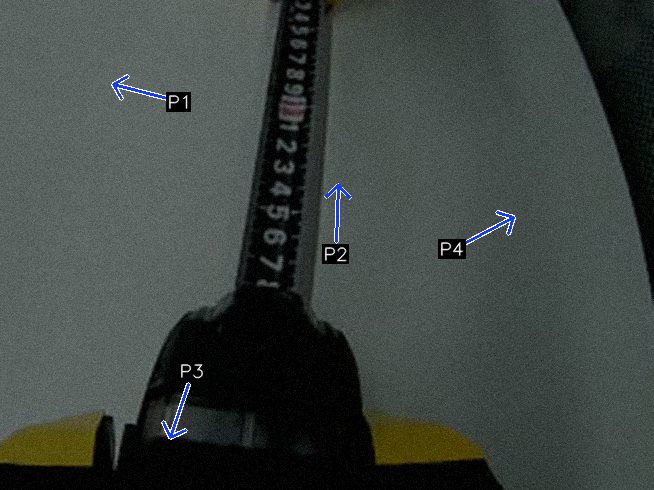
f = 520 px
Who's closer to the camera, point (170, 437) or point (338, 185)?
point (170, 437)

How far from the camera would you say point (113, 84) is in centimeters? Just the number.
22.0

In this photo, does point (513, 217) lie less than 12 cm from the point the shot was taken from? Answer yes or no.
No.

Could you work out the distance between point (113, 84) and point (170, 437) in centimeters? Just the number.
18.8

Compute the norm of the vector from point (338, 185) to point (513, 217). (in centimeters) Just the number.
7.7

